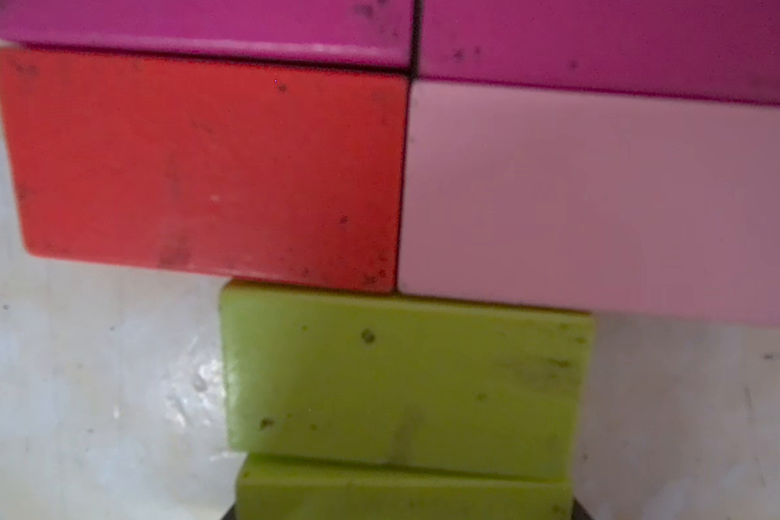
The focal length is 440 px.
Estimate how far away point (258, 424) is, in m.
0.08
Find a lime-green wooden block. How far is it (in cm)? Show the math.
Pixel: (359, 378)
Edges: (226, 366), (578, 397)
Size in pixels = sqrt((578 - 226)^2 + (397 - 366)^2) = 353 px
Real size: about 5.8 cm
Depth = focal length * real size / size in pixels = 440 * 5.8 / 353 = 7.2 cm
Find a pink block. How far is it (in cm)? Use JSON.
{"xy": [579, 200], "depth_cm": 6.3}
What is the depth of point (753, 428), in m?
0.09
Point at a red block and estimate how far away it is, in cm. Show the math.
Pixel: (183, 164)
Edges: (9, 153), (400, 184)
Size in pixels = sqrt((400 - 9)^2 + (184 - 153)^2) = 392 px
Real size: about 6.0 cm
Depth = focal length * real size / size in pixels = 440 * 6.0 / 392 = 6.7 cm
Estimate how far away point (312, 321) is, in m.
0.07
